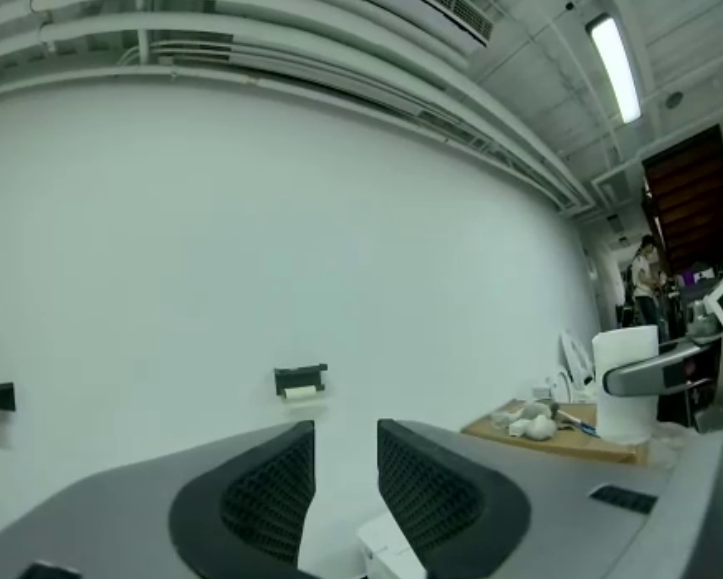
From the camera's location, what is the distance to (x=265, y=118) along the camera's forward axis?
1.095m

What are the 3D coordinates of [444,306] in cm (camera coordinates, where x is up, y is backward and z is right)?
(-9.5, -135.8, 46.2)

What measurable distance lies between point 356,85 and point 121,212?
1.420 meters

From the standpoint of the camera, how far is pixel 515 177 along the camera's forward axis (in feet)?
7.887

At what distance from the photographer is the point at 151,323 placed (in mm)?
691

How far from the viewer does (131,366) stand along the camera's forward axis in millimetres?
625

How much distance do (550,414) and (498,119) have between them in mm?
2045

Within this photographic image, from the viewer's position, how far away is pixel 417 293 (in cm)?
128.1

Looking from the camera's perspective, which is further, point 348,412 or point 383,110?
point 383,110

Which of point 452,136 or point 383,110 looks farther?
point 452,136

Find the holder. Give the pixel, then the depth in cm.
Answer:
(303, 378), 88.5 cm

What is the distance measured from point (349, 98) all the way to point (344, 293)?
1225 millimetres

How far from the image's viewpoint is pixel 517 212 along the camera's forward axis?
2.174 metres

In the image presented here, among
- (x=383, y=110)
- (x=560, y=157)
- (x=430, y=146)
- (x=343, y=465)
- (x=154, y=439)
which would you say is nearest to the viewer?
(x=154, y=439)

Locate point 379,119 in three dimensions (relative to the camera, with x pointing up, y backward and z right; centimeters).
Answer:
(114.0, -150.7, 13.2)

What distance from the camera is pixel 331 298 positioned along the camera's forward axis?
103.8cm

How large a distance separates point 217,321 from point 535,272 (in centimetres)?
250.7

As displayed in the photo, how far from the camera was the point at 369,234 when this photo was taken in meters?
1.217
